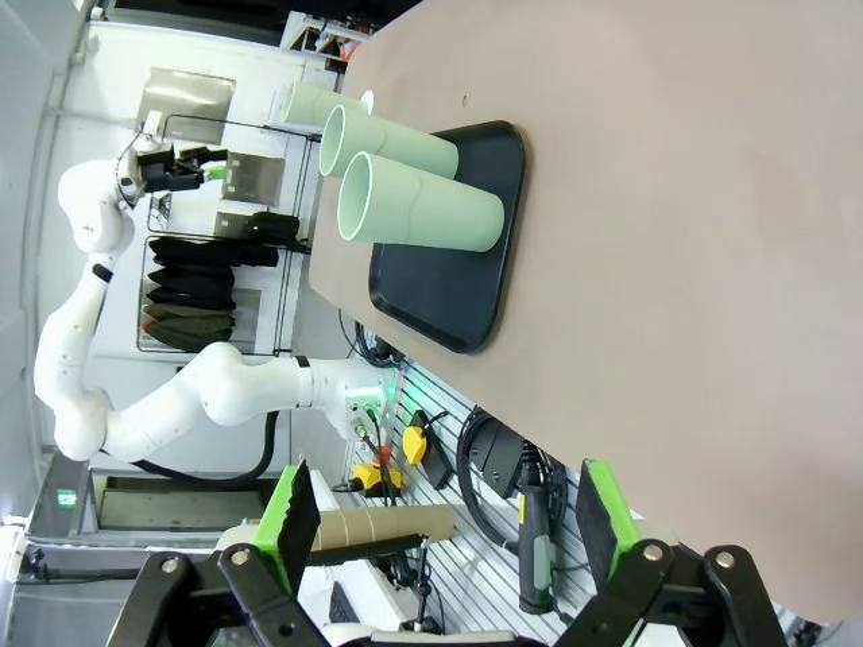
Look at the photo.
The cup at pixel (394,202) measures 3 inches across.
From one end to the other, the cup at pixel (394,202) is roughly 7 inches.
